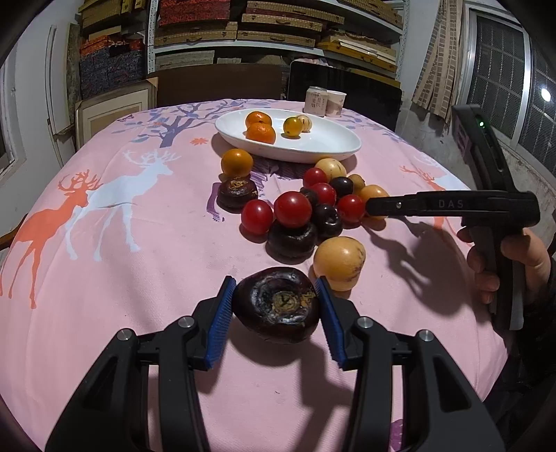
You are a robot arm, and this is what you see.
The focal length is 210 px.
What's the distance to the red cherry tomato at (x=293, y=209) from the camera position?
Its depth is about 6.2 inches.
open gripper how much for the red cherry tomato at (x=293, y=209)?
1.1 inches
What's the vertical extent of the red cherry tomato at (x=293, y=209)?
It stands 1.7 inches high.
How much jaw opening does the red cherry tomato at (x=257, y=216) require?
1.1 inches
